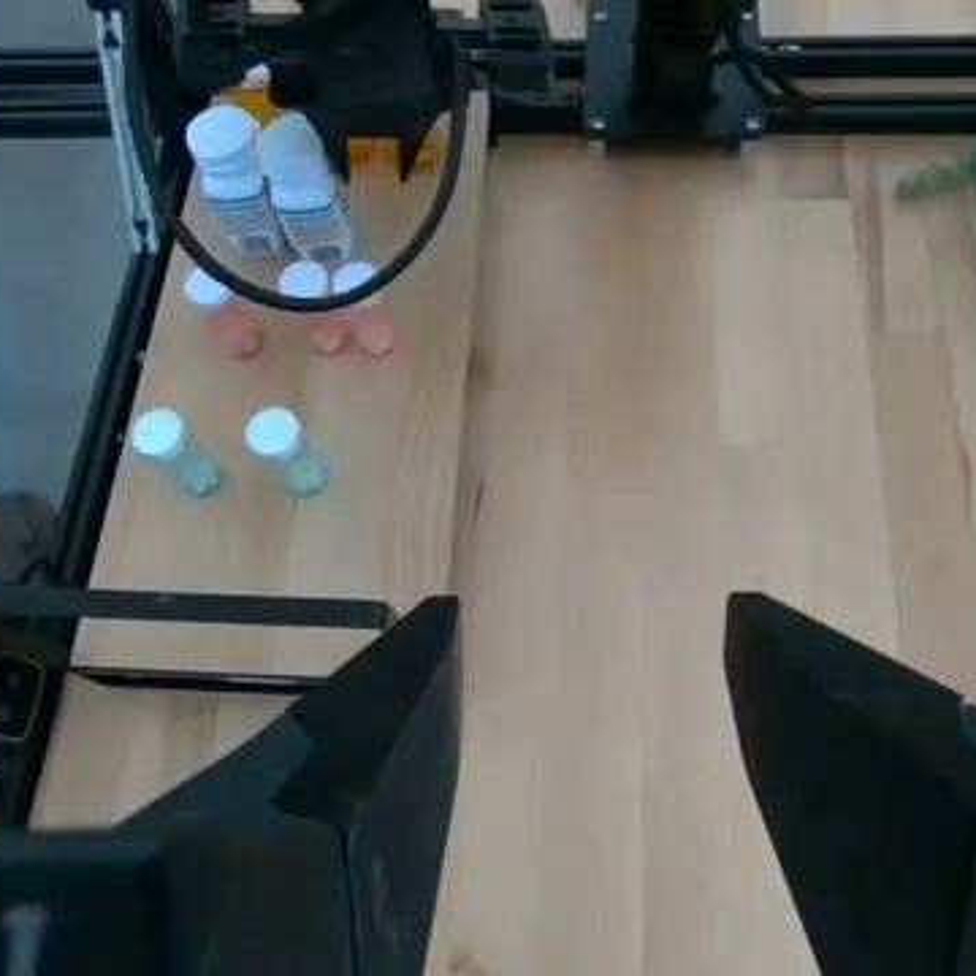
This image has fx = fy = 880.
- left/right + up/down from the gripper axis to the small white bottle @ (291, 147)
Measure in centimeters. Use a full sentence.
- The in-plane displacement from the gripper axis to the small white bottle @ (291, 147) amounts to 13.8 cm to the left and 6.1 cm up.
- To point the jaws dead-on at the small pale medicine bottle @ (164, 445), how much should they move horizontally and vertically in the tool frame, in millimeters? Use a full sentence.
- In the gripper frame, pointing the fingers straight at the small pale medicine bottle @ (164, 445) calls for a shift of 189 mm to the left and 79 mm down.
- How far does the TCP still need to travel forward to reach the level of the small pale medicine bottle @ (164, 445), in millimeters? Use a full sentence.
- Projected onto the approach axis, the distance from the fingertips to the small pale medicine bottle @ (164, 445) comes to 317 mm.
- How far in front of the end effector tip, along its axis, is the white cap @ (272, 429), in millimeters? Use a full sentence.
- Along the tool axis, the white cap @ (272, 429) sits beyond the tool tip by 319 mm.
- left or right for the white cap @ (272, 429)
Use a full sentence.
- With respect to the fingers, the white cap @ (272, 429) is located on the left.
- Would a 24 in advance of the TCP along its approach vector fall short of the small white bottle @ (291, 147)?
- no
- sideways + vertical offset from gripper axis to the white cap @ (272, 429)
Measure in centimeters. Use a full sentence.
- The in-plane displacement from the gripper axis to the white cap @ (272, 429) amounts to 13.4 cm to the left and 7.1 cm down.
